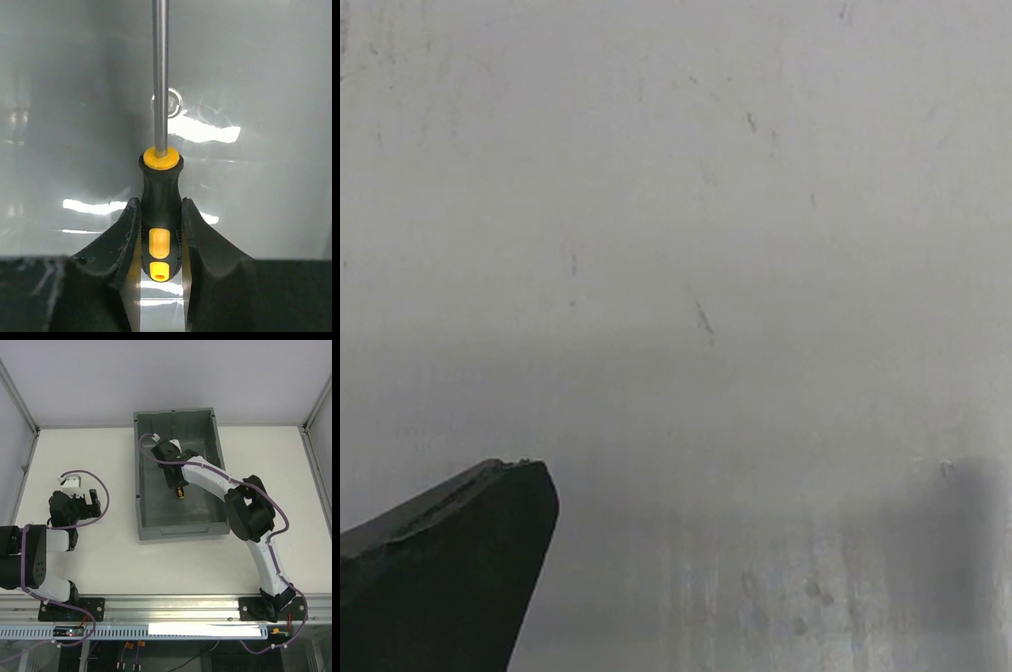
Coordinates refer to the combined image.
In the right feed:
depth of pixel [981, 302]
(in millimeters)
The camera is 186 millimeters from pixel [981, 302].

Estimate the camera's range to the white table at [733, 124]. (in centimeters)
The depth is 21 centimeters.

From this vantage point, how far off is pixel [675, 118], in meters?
Pixel [675, 118] sits about 0.21 meters away.

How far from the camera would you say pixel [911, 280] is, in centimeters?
Maybe 19 centimeters.

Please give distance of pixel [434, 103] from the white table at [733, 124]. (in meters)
approx 0.07 meters

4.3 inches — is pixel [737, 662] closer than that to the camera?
No.

